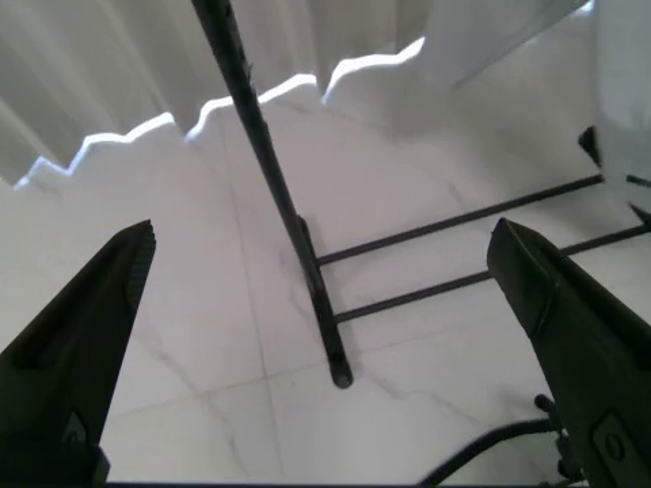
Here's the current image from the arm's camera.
Operator: How far is the spot at pixel column 167, row 164 from where the picture was taken?
Robot: 121.5 cm.
Operator: How far is the spot at pixel column 294, row 270 from where the picture was taken?
Robot: 100.7 cm.
Operator: How far is the spot at pixel column 589, row 208 from where the picture was taken?
Robot: 100.7 cm.
Operator: How far is the spot at pixel column 501, row 161 from where the picture was taken?
Robot: 109.4 cm.
Operator: How far is the spot at pixel column 204, row 122 from where the picture was taken?
Robot: 127.1 cm.
Operator: How far is the spot at pixel column 563, row 170 from where the picture was taken?
Robot: 105.9 cm.
